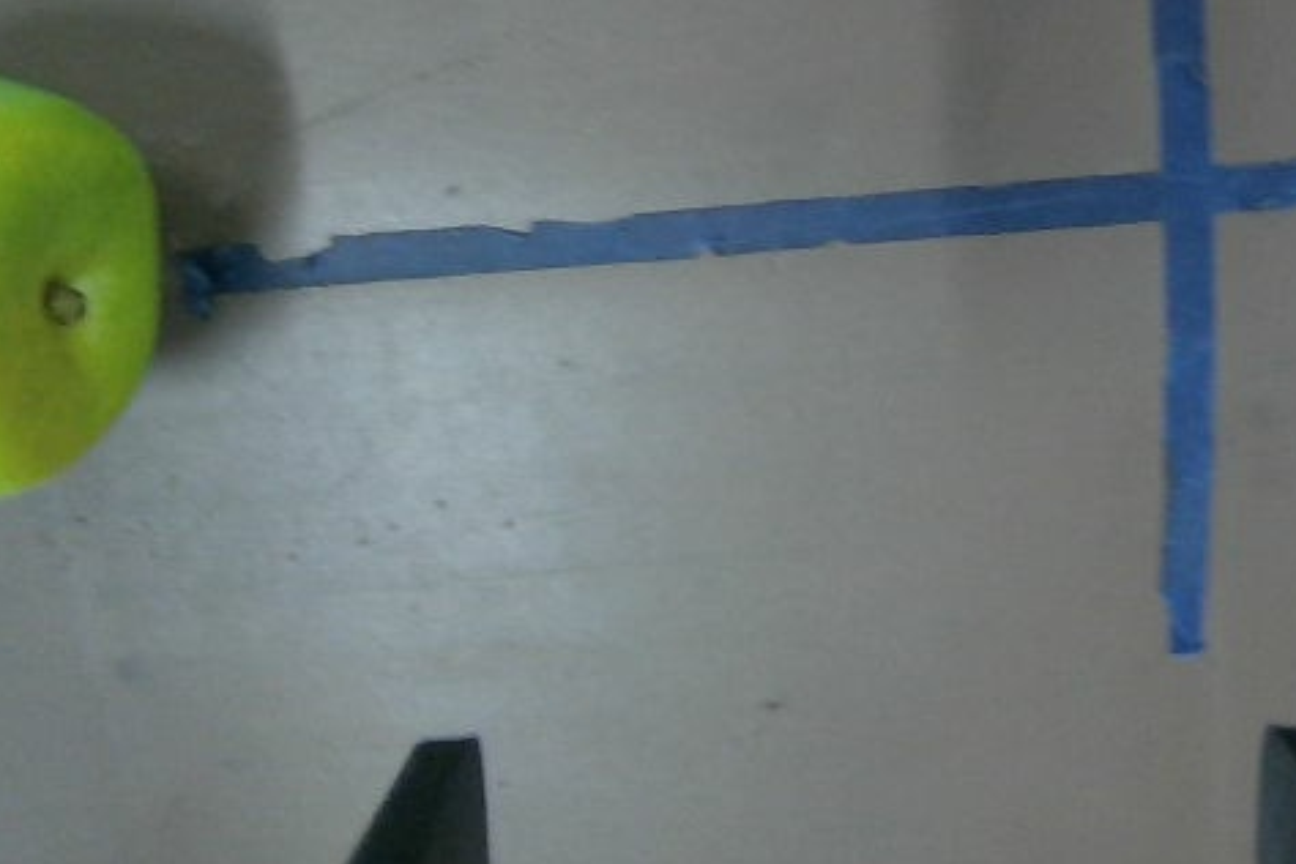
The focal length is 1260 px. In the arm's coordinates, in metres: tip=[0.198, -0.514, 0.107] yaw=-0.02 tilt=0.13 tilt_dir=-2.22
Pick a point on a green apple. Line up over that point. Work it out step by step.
Green apple: at (20, 195)
Where the gripper would land: (871, 475)
Offset right in the picture: about -0.146 m
Offset up in the picture: about 0.066 m
Picture right, in the arm's axes = (cos(yaw), sin(yaw)) = (cos(-0.02), sin(-0.02)) = (1.000, -0.020)
Picture up, in the arm's axes = (-sin(yaw), cos(yaw)) = (0.020, 1.000)
Move = offset right * picture right + offset up * picture up = -0.146 * (1.000, -0.020) + 0.066 * (0.020, 1.000) = (-0.145, 0.069) m
New position = tip + move = (0.198, -0.514) + (-0.145, 0.069) = (0.053, -0.445) m
Distance to move = sqrt((-0.145)^2 + 0.069^2) = 0.161 m
Lined up to begin with (within 0.02 m)? 0.161 >= 0.02, so no
